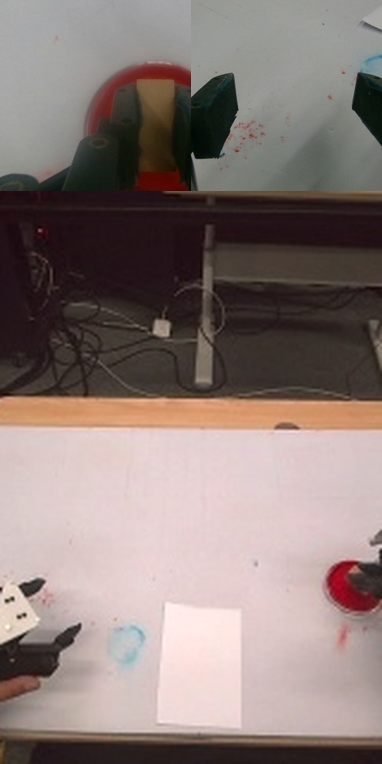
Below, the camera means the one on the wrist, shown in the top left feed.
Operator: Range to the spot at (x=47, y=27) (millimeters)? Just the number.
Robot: 169
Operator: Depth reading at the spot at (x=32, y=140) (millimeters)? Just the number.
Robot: 148
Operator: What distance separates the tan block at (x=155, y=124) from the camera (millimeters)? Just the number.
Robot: 94
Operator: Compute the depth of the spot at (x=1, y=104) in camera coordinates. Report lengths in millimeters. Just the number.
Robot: 156
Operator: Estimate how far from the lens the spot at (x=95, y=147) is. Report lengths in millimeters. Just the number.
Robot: 72
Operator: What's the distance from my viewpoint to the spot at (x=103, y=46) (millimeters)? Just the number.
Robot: 161
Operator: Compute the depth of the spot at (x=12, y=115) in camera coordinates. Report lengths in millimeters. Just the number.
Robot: 153
